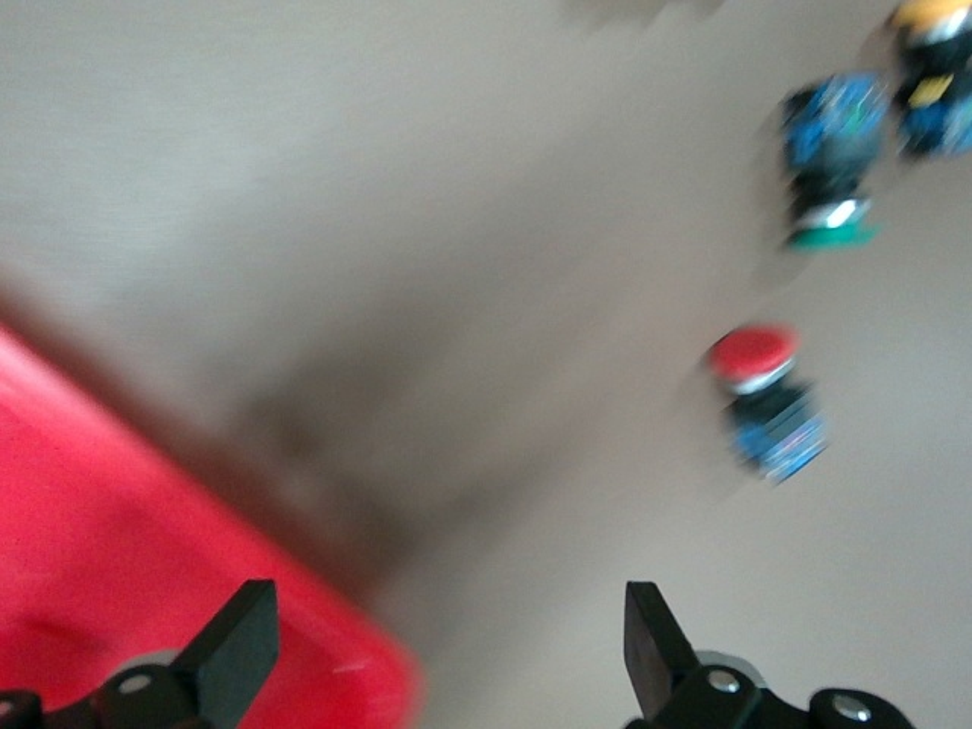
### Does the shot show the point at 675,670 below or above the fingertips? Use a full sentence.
In the shot, the point at 675,670 is below the fingertips.

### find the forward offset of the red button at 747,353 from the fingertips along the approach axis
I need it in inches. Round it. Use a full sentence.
Only counting the approach direction, the red button at 747,353 is forward of the fingertip plane by 6 inches.

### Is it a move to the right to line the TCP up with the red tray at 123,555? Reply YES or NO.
NO

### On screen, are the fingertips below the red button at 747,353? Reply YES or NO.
YES.

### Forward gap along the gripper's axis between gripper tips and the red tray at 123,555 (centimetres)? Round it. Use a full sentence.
The forward distance from the fingertips along the gripper's pointing direction to the red tray at 123,555 is 6 centimetres.

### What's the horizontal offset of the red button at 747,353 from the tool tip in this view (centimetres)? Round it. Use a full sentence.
For the fingers to line up with the red button at 747,353, the hand should shift 14 centimetres right.

